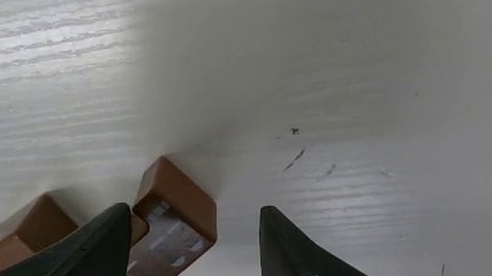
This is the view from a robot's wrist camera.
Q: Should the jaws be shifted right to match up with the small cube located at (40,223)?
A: no
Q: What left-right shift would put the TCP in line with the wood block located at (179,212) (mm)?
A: 4 left
